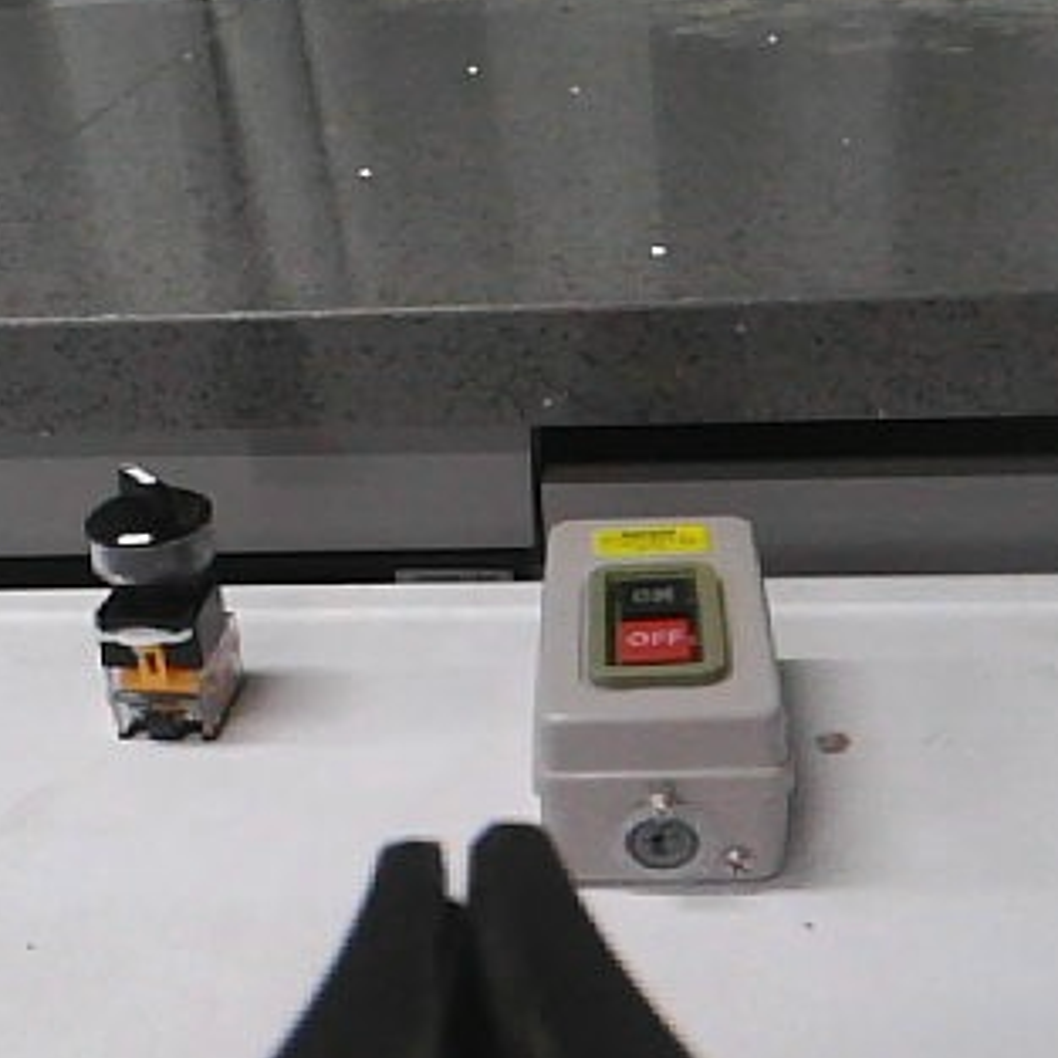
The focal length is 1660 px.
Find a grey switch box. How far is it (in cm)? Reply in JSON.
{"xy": [657, 687], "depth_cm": 38.3}
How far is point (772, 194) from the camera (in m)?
0.58
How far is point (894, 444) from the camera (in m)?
0.51
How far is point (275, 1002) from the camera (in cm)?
37.2
